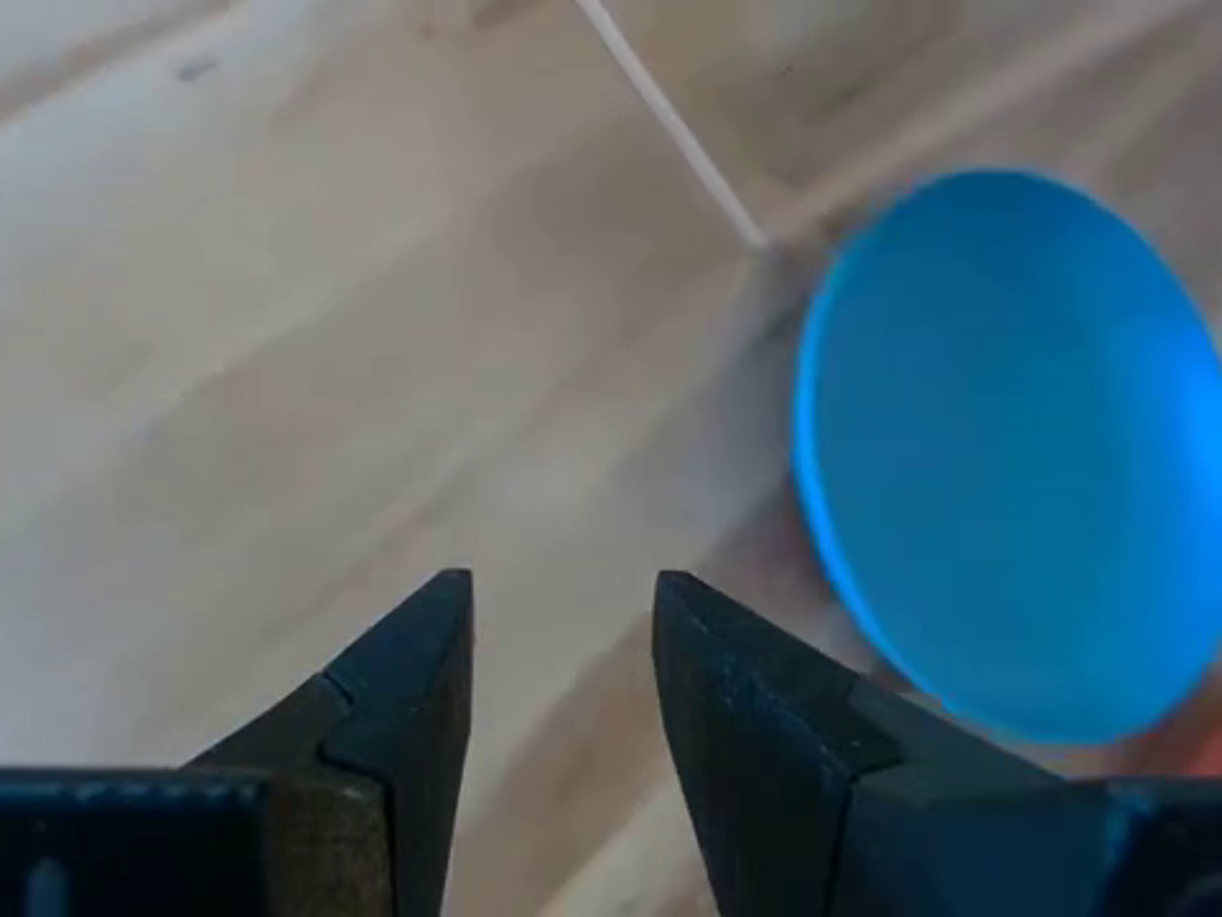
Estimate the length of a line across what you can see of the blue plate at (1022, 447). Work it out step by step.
Actual size ≈ 19.6 cm
Edges: (1022, 174), (1022, 737)
Apparent size = 737 - 174 = 563 px
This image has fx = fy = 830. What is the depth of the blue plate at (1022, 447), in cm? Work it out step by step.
Distance = focal length · actual size / apparent size = 830 · 19.6 / 563 = 28.9 cm
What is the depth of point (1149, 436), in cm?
32.2
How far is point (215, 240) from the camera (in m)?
0.23
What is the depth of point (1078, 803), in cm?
4.1
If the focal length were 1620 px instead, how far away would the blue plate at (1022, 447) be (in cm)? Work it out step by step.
Distance = focal length · actual size / apparent size = 1620 · 19.6 / 563 = 56.4 cm
